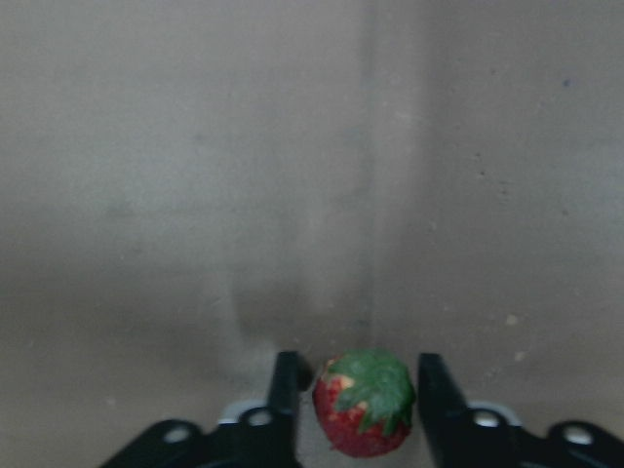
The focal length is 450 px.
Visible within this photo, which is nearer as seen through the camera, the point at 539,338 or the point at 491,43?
the point at 491,43

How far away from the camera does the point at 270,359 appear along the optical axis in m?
0.148

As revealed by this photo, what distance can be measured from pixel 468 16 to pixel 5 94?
0.135 metres

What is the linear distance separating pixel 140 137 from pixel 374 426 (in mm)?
107

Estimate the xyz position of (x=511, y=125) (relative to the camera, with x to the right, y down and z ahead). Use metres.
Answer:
(0.061, -0.034, 0.141)

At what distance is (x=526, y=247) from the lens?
0.149 meters

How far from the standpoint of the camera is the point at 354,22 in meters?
0.131

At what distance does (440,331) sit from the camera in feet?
0.499

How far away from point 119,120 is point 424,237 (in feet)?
0.325

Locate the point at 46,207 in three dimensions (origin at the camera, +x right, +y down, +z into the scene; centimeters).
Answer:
(-8.0, -0.8, 13.3)

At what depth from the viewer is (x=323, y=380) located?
0.451 ft

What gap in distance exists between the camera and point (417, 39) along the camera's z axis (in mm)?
133

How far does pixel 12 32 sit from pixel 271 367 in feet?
0.406

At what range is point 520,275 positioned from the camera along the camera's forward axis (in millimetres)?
151

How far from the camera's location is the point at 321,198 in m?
0.140

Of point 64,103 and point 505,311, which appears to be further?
point 505,311

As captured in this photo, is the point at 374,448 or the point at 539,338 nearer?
the point at 374,448

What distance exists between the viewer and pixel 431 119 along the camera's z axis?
0.454 feet

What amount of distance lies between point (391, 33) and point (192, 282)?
96 millimetres

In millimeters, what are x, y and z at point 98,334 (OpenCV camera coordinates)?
(-68, 32, 142)

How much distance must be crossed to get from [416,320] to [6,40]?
0.483 feet
